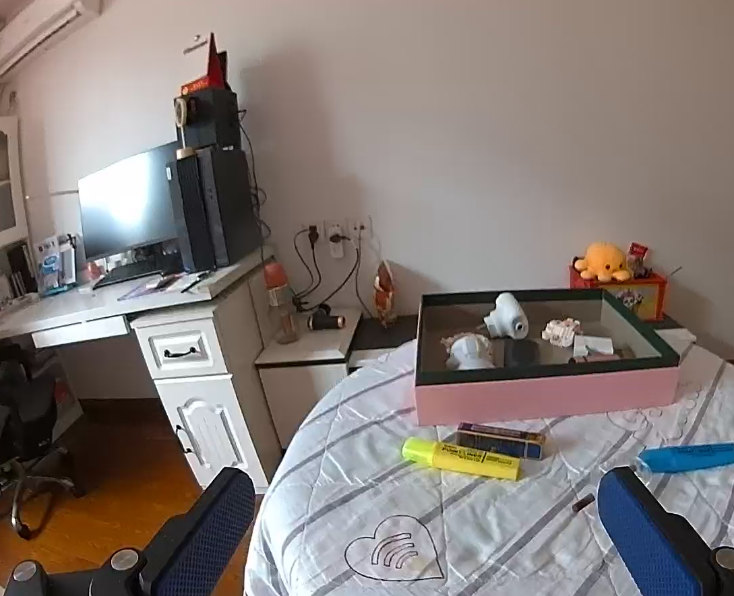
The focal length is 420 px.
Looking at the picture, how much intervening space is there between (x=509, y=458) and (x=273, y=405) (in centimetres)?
110.2

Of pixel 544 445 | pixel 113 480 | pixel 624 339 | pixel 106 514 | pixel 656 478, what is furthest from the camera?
pixel 113 480

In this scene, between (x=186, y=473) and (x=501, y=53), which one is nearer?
(x=501, y=53)

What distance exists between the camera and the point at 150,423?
176.1 centimetres

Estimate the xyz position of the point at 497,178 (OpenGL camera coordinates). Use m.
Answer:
(0.440, 0.429, -1.363)

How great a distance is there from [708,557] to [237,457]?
52.08 inches

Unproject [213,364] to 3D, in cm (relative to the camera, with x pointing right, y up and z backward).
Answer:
(-43.0, -17.3, -109.1)

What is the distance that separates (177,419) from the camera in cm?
117.1

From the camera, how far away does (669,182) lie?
1260mm

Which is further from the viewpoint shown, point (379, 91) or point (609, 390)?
point (379, 91)

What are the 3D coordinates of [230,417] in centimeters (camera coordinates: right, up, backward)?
(-41.0, -34.1, -114.8)

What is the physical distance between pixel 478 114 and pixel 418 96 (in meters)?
0.214

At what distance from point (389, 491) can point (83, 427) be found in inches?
86.99

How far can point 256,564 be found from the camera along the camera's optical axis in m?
0.304

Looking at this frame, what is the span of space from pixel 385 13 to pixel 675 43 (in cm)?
114.4

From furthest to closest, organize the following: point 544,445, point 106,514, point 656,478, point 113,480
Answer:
1. point 113,480
2. point 106,514
3. point 544,445
4. point 656,478

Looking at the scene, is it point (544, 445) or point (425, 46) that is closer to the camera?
point (544, 445)

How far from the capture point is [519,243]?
4.656 feet

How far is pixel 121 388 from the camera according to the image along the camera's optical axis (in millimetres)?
1854

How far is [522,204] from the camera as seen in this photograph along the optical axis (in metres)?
1.377

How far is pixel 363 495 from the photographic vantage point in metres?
0.303

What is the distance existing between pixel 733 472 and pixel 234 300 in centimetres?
117.5

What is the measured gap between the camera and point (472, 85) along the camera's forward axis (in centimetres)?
128.1
